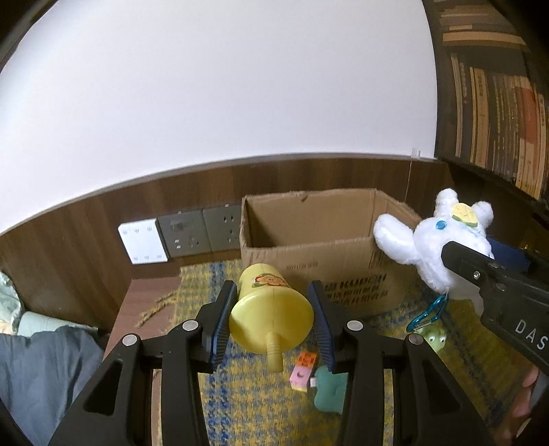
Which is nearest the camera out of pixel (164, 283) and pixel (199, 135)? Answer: pixel (199, 135)
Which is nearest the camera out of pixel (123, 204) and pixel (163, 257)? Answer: pixel (123, 204)
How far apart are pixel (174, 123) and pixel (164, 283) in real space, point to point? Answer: approximately 307 millimeters
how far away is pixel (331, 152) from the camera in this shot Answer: approximately 356 millimeters
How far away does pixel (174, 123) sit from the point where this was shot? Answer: approximately 299 millimeters
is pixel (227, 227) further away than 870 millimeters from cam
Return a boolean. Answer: false
